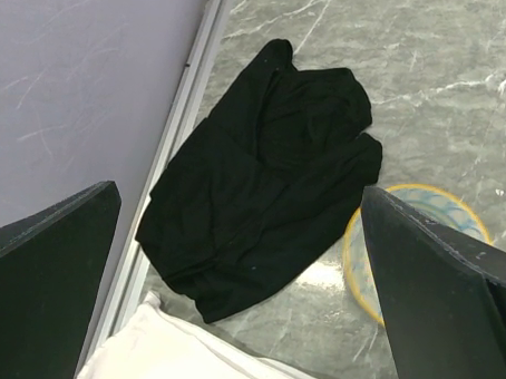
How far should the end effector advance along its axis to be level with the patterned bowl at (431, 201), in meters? 0.144
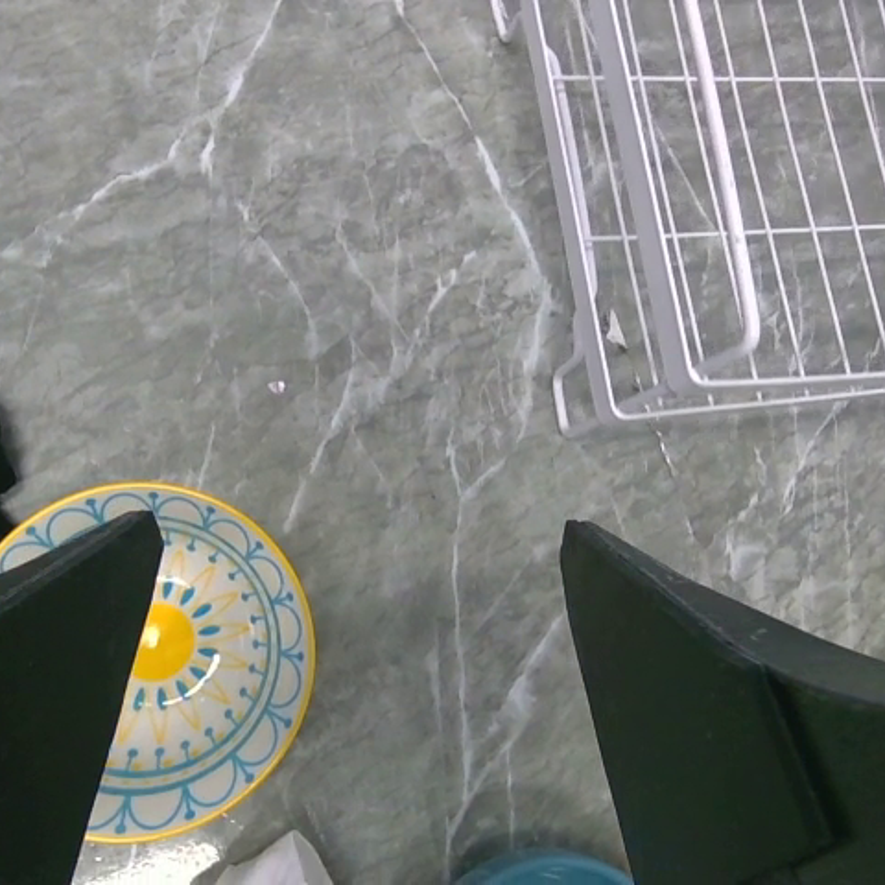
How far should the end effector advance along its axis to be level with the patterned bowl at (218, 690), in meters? 0.028
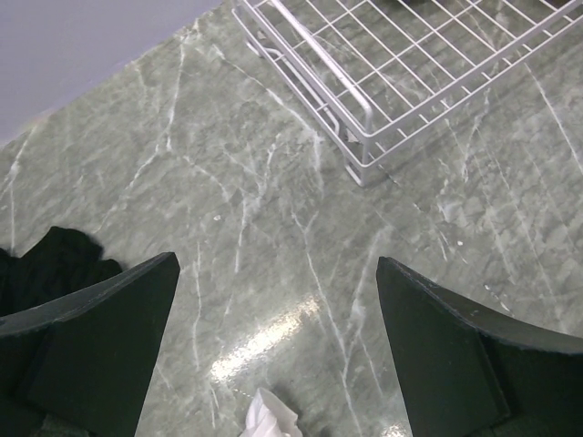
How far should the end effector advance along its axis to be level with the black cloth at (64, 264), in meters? 0.122
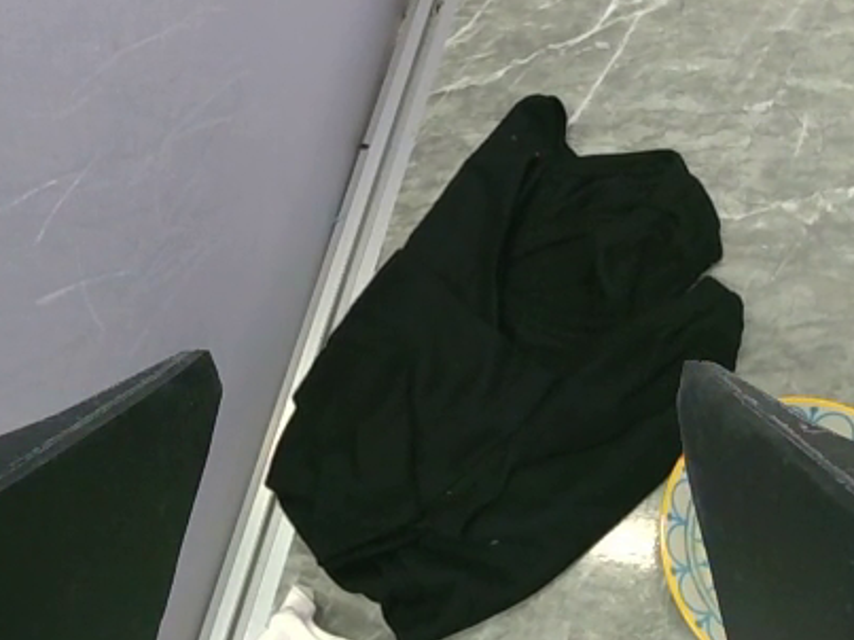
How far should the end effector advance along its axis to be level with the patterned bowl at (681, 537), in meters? 0.062
